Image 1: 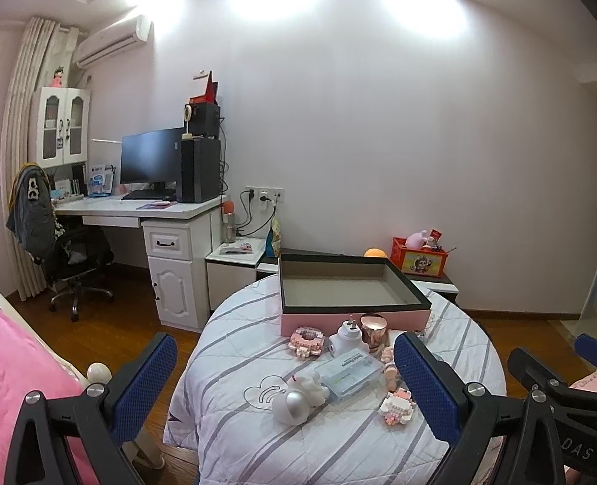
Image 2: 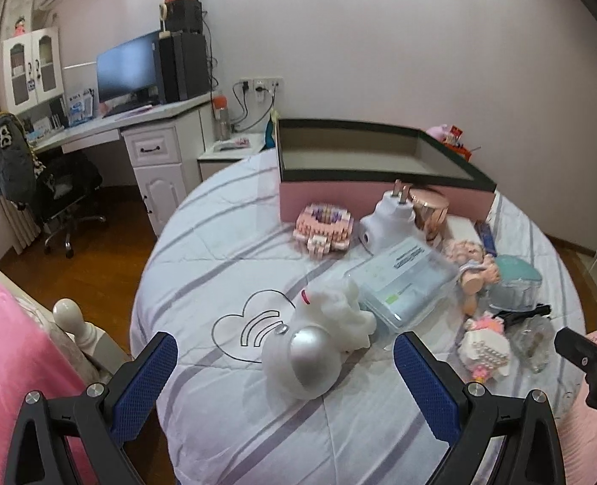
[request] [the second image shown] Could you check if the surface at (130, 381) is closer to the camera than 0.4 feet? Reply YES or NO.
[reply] YES
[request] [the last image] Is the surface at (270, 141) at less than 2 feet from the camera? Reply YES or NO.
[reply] NO
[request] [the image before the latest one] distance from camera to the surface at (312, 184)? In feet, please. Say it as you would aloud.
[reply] five feet
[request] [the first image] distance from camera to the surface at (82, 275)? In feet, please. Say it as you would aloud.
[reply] four feet
